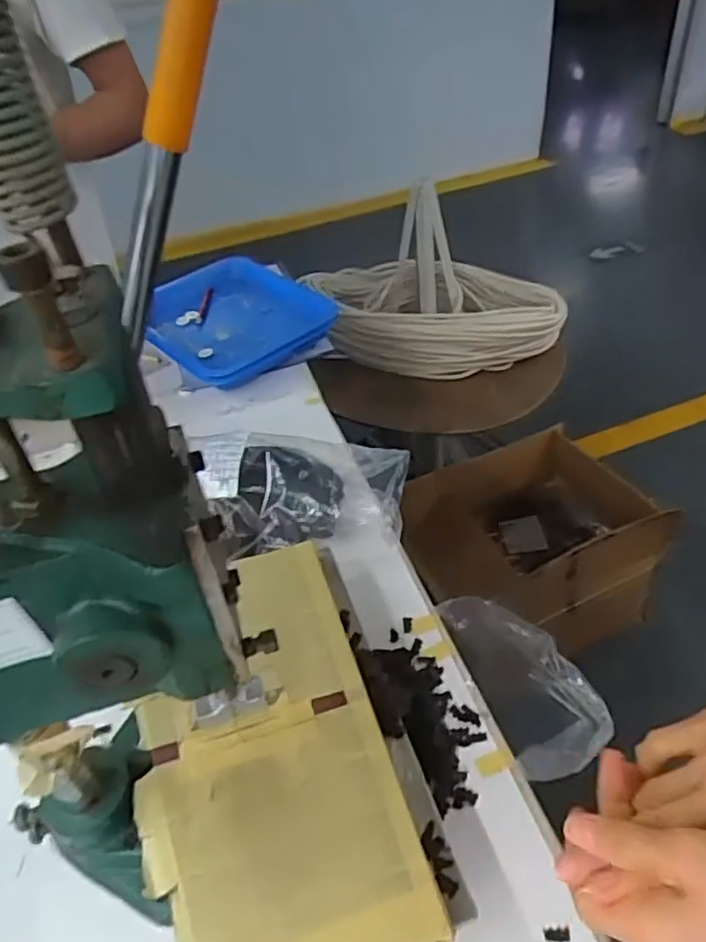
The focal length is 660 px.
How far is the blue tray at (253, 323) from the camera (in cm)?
100.5
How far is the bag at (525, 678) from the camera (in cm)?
59.5
